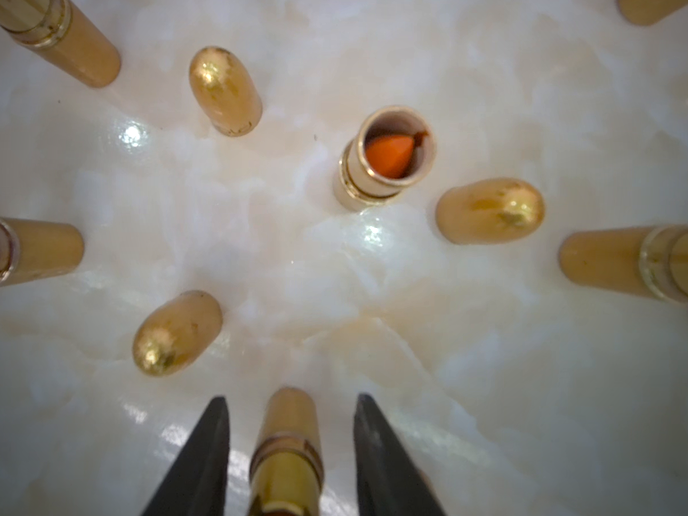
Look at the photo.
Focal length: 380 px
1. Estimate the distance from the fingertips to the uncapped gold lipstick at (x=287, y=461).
9 mm.
